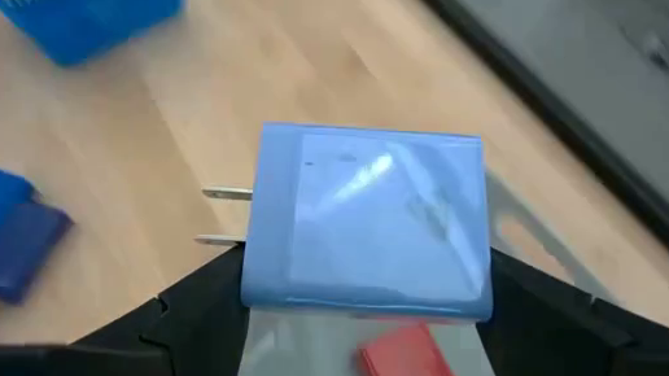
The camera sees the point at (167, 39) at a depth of 0.366 meters.
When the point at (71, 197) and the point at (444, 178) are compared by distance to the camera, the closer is the point at (444, 178).
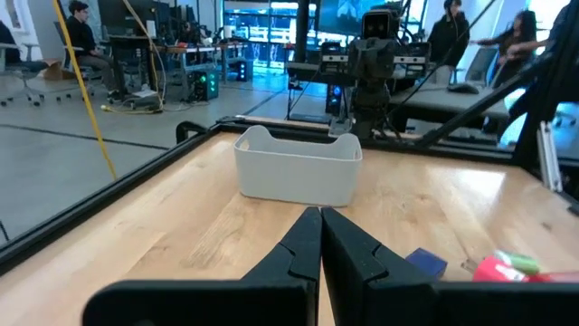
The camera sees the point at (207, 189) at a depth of 0.482 meters.
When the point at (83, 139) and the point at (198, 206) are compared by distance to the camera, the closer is the point at (198, 206).
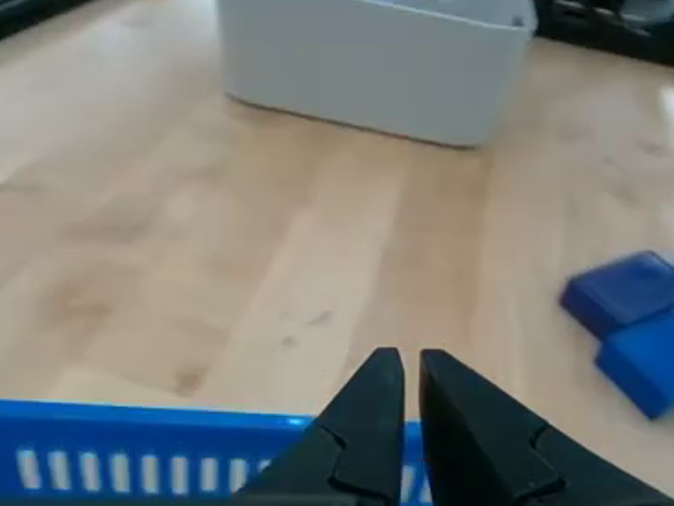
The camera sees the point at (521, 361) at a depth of 0.255 meters.
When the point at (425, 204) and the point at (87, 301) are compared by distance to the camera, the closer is the point at (87, 301).
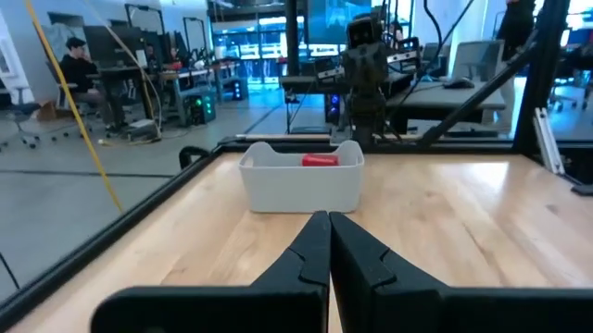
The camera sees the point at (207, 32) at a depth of 4.607 meters.
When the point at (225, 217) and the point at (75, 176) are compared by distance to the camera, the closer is the point at (225, 217).
